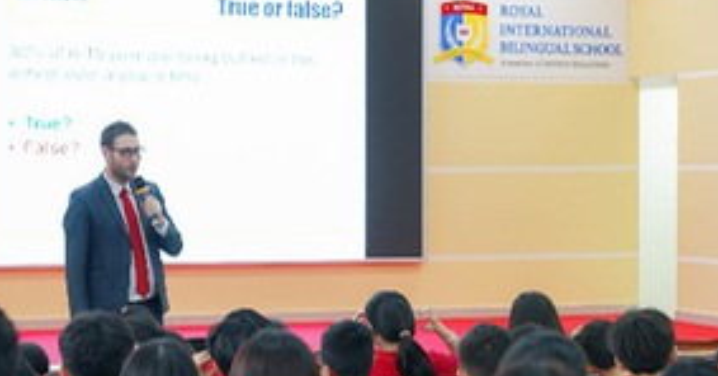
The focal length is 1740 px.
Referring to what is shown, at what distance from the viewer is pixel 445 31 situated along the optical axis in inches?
544

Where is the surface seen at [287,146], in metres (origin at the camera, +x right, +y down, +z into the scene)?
(-0.54, -0.32, 13.32)

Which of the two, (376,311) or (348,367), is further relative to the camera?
(376,311)

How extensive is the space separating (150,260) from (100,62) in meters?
4.90

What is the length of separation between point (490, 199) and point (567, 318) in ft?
3.78

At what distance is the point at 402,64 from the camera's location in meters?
13.6

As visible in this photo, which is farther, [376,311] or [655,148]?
[655,148]

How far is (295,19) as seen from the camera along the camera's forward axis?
13305 mm

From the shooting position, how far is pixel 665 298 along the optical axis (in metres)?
14.6

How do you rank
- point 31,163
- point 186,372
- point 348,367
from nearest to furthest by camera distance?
point 186,372 < point 348,367 < point 31,163

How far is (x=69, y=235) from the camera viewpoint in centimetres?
794

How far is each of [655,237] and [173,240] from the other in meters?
7.56

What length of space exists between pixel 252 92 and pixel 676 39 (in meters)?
3.43

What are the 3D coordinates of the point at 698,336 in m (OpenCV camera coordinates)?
(2.53, 1.10, 12.78)

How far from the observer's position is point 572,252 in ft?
47.0

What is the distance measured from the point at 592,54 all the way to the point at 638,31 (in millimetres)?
438

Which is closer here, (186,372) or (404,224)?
(186,372)

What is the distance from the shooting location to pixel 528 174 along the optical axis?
14.2 m

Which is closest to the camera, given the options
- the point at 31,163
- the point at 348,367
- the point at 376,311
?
the point at 348,367

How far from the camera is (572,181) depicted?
1431cm

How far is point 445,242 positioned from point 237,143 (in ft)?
6.37

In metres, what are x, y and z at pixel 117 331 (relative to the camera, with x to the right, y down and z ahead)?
(-0.61, 0.36, 4.43)

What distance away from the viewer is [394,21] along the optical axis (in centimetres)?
1358
